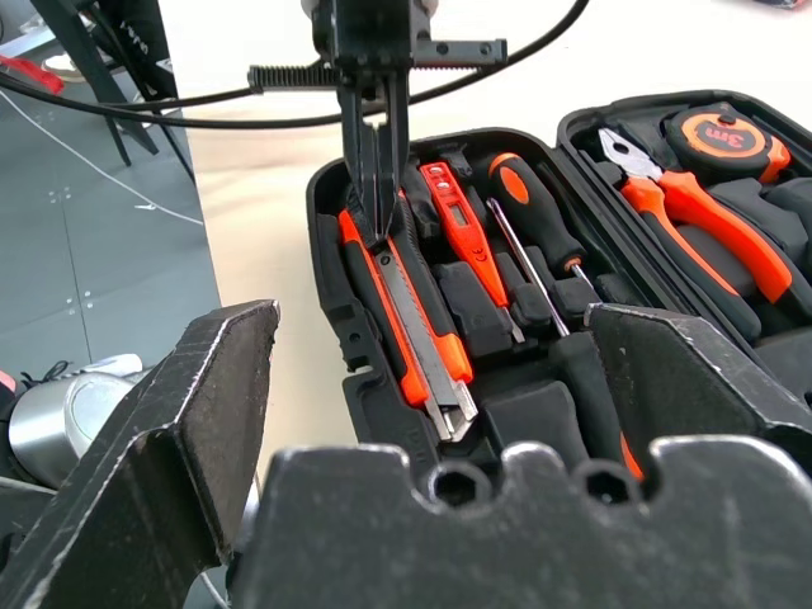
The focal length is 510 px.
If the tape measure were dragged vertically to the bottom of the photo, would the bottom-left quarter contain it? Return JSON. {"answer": "no"}
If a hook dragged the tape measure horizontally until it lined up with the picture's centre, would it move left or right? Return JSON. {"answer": "left"}
